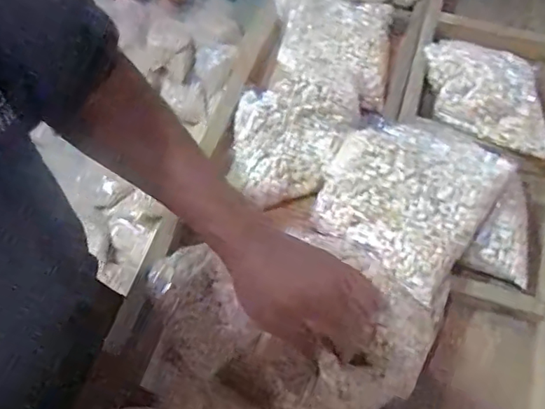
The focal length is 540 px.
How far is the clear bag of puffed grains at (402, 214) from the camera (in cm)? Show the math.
Edges: (497, 154), (411, 294)
True size ≈ 18.4 cm
Apparent size = √((497 − 411)² + (294 − 154)²) = 164 px
Distance = focal length × true size / apparent size = 540 × 18.4 / 164 = 60.6 cm
